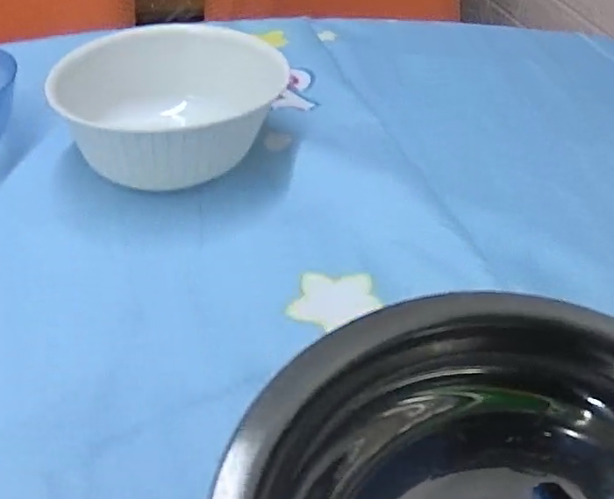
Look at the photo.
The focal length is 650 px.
How far away does the surface at (x=1, y=111) sit from the point where this was shot?

296 mm

Estimate, in the real 3D scene, the distance from the surface at (x=326, y=10) to the surface at (x=519, y=199).

655 mm

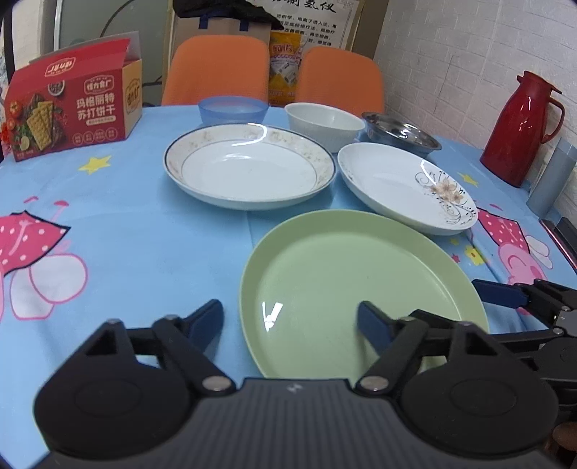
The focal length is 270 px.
How far away does the surface at (x=207, y=331) sit from the point where this was shot?

125 mm

Estimate, in the real 3D scene, the distance from the surface at (x=207, y=331) to the surface at (x=326, y=372).

70 mm

